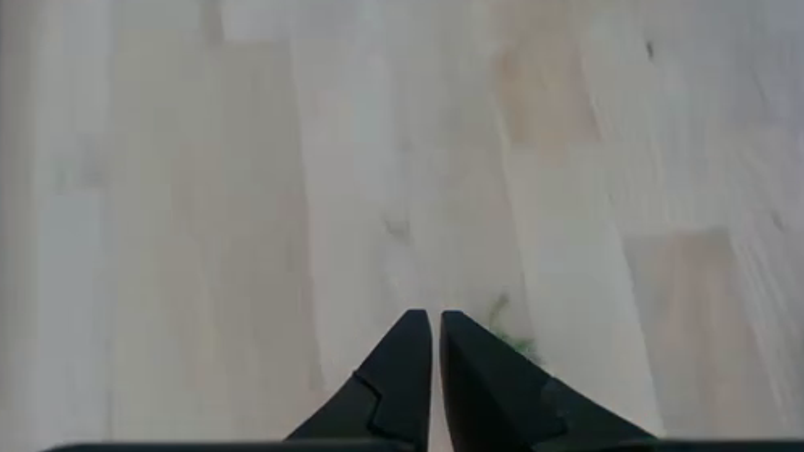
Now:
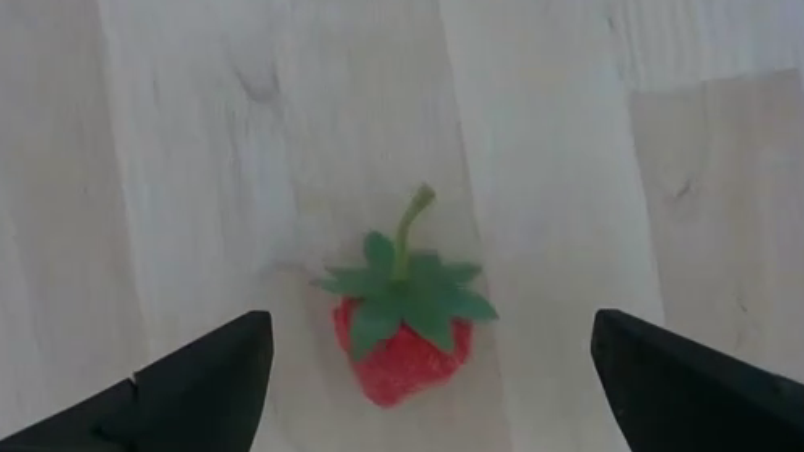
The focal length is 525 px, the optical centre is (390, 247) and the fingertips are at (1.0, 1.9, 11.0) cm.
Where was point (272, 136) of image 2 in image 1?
[405, 257]
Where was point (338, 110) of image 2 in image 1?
[446, 244]
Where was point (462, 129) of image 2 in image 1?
[523, 259]
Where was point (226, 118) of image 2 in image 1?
[377, 246]
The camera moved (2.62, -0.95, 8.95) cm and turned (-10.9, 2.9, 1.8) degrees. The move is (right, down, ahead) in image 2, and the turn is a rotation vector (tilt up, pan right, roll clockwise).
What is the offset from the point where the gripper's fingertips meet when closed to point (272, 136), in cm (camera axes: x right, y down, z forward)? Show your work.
Match in image 1: (405, 257)
Lens distortion: small
Corrected for the turn = (405, 257) rotated by (10.9, -2.9, -1.8) degrees = (377, 156)
Parallax in x = 377 - 272 = 105 px
Pixels from centre = 377 - 390 = -13 px
Depth = (focal length * move right - pixels from centre * move ahead) / parallax = (525 * 2.62 - (-13) * 8.95) / 105 = (1375.5 - (-116.35)) / 105 = 1491.85 / 105 = 14.2 cm
Right of the camera = (x - centre x) * depth / focal length = (272 - 390) * 14.2 / 525 = -3.2 cm
Down from the camera = (y - centre y) * depth / focal length = (136 - 247) * 14.2 / 525 = -3.0 cm
Offset = (right, down, depth) - fingertips = (-3.2, -3.0, 14.2) - (1.0, 1.9, 11.0) = (-4.2, -4.9, 3.2) cm
If I closed now, would that point be between the fingertips? no
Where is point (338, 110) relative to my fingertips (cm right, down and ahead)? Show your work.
Match in image 1: (446, 244)
Lens distortion: small
Corrected for the turn = (446, 244) rotated by (10.9, -2.9, -1.8) degrees = (418, 142)
Parallax in x = 418 - 338 = 80 px
Pixels from centre = 418 - 390 = 28 px
Depth = (focal length * move right - pixels from centre * move ahead) / parallax = (525 * 2.62 - 28 * 8.95) / 80 = (1375.5 - 250.6) / 80 = 1124.9 / 80 = 14.1 cm
Right of the camera = (x - centre x) * depth / focal length = (338 - 390) * 14.1 / 525 = -1.4 cm
Down from the camera = (y - centre y) * depth / focal length = (110 - 247) * 14.1 / 525 = -3.7 cm
Offset = (right, down, depth) - fingertips = (-1.4, -3.7, 14.1) - (1.0, 1.9, 11.0) = (-2.4, -5.6, 3.1) cm
If I closed now, would that point be between the fingertips? no
